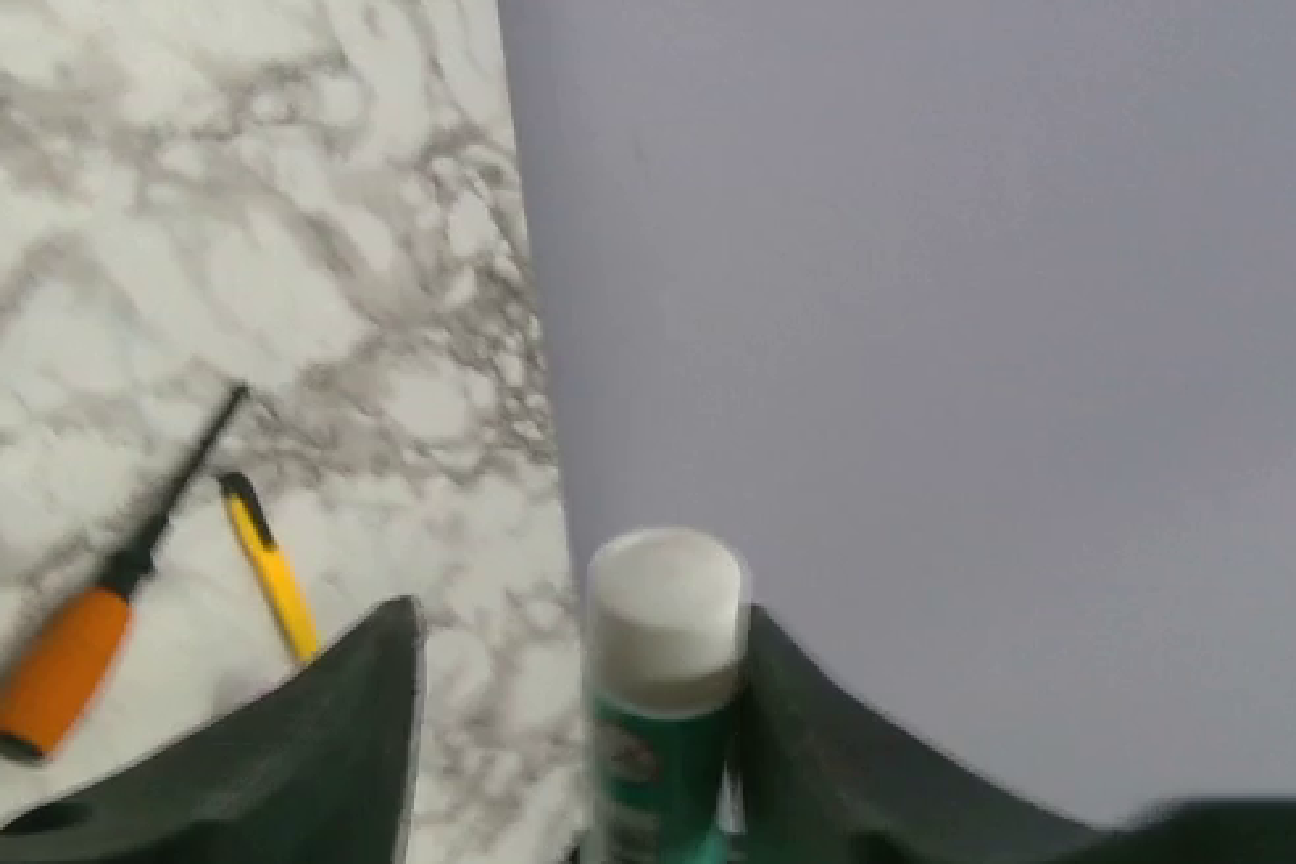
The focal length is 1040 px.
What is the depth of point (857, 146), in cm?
64.8
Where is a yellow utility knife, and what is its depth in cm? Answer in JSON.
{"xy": [246, 509], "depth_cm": 46.3}
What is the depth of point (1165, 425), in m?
0.61
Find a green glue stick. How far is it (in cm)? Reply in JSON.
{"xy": [667, 588], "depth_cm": 11.9}
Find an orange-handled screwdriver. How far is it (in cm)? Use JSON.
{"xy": [51, 680], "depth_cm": 35.6}
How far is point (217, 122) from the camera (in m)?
0.46
